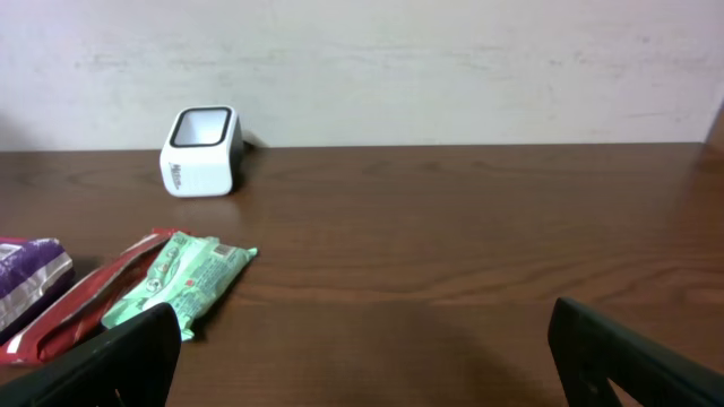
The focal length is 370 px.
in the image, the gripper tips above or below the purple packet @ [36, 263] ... below
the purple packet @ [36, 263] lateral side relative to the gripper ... left
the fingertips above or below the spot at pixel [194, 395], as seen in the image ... above
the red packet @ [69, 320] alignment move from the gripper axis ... left by 21.7 cm and down by 12.2 cm
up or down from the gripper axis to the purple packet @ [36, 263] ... down
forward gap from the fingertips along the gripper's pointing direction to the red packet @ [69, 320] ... 13.7 cm
